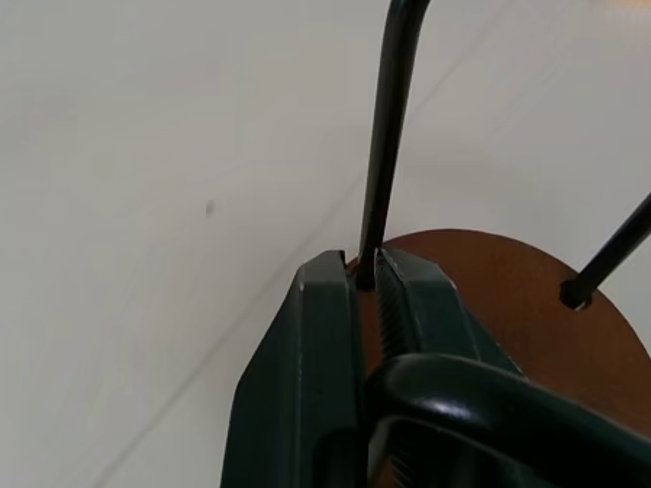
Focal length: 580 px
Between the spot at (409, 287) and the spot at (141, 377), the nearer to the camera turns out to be the spot at (409, 287).
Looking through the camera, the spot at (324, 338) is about 6.8 centimeters away.
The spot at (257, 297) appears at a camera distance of 26.0 centimeters.
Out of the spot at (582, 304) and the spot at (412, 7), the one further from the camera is the spot at (582, 304).
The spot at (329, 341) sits 6.8 centimeters from the camera.
